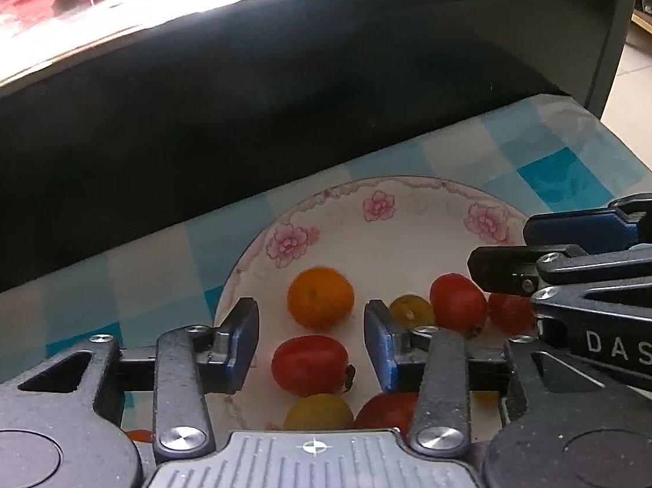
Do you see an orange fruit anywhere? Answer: yes
